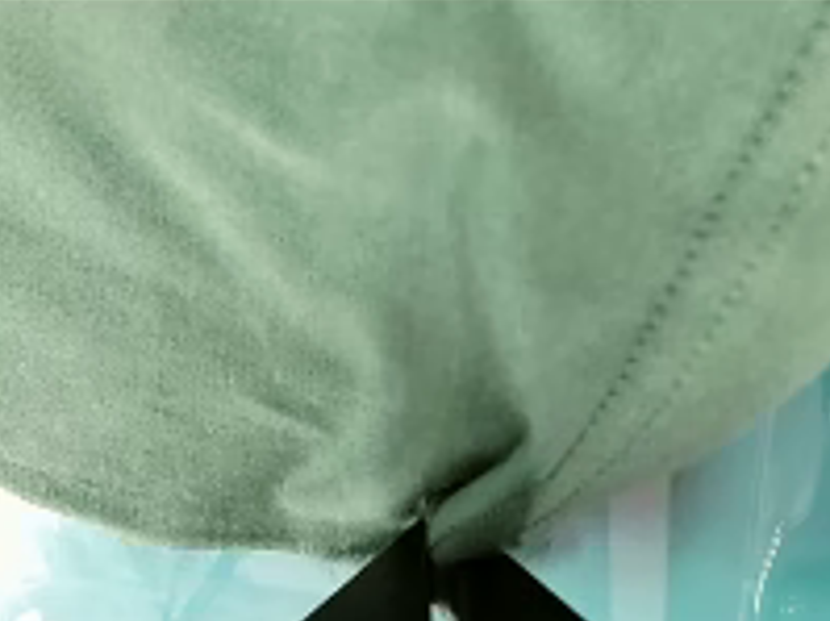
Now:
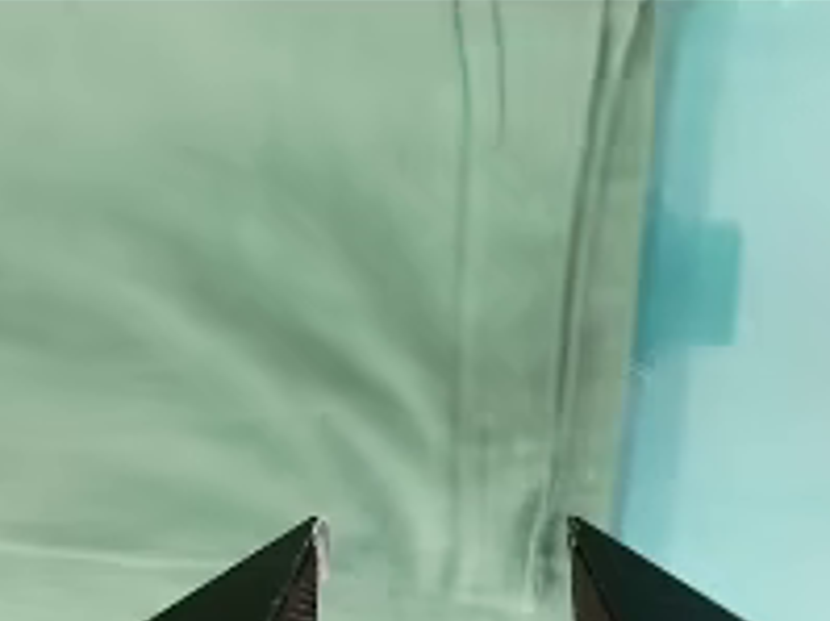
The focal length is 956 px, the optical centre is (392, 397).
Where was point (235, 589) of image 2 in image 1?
on the gripper
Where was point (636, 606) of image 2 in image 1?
on the gripper
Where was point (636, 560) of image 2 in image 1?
on the gripper
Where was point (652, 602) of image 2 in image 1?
on the gripper
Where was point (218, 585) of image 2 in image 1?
on the gripper
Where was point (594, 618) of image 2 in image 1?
on the gripper
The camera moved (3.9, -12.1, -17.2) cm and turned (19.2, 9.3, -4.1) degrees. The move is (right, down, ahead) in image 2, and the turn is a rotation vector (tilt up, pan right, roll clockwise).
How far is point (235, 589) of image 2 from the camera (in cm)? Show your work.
Same point in image 1: it moves with the camera, so can't triangulate
Estimated depth ≈ 13.4 cm
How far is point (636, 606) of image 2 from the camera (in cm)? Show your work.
Same point in image 1: it moves with the camera, so can't triangulate
Estimated depth ≈ 12.8 cm
